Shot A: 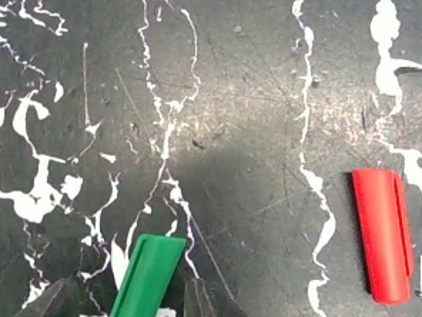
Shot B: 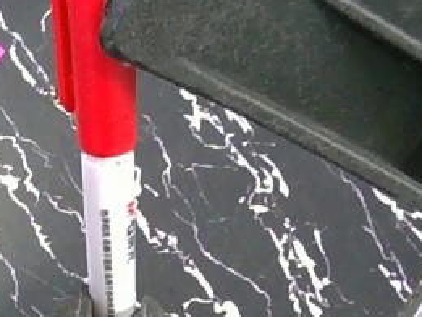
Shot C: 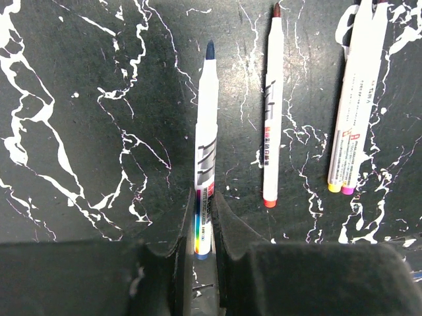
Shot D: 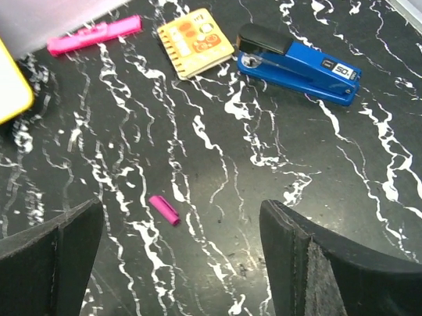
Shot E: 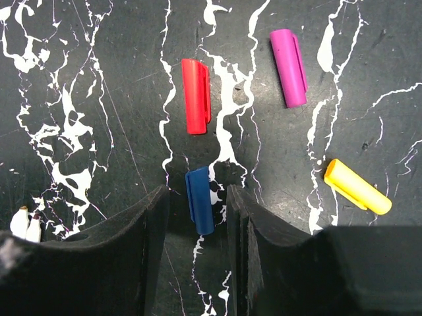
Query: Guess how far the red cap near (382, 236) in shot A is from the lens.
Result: It's about 171mm away.
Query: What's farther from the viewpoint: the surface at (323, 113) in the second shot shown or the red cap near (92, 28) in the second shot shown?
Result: It would be the surface at (323, 113) in the second shot shown.
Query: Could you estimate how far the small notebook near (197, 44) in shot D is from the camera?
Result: It's about 436mm away.
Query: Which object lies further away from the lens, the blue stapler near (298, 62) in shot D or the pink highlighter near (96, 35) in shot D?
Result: The more distant is the pink highlighter.
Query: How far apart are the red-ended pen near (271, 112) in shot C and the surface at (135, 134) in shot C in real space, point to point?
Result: Just about 87mm.
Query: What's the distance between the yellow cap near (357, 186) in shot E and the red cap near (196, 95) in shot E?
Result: I'd say 104mm.
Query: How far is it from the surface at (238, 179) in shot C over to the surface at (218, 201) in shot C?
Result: Roughly 76mm.
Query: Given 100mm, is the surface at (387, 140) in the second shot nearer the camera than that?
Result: no
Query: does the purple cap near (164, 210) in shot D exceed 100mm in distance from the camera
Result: yes
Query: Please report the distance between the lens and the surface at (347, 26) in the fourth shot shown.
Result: Its depth is about 409mm.
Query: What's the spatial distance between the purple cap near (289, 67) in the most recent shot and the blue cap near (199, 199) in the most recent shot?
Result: Somewhere around 90mm.
